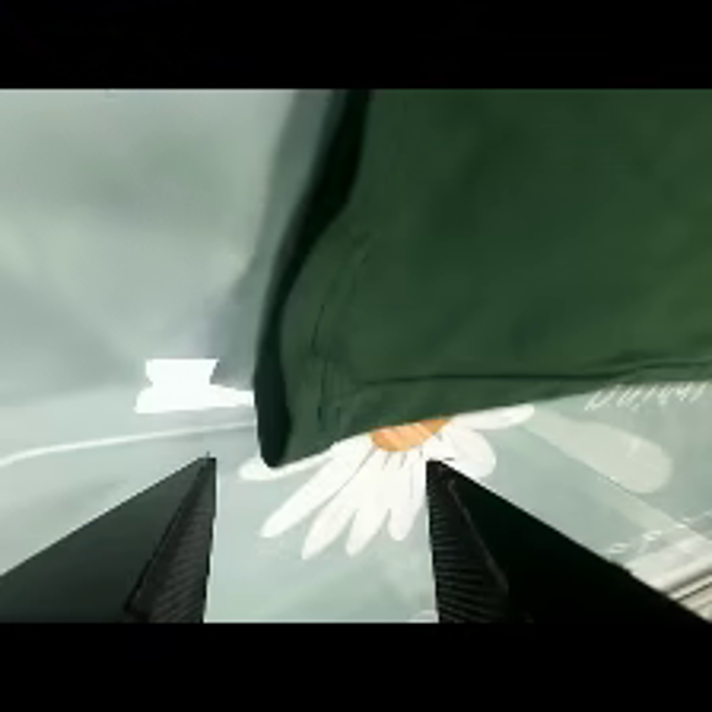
pixel (459, 252)/pixel (135, 274) farther from lens - pixel (459, 252)
viewer distance to pixel (262, 437) - 20 centimeters
pixel (271, 335) range from camera - 19 centimeters
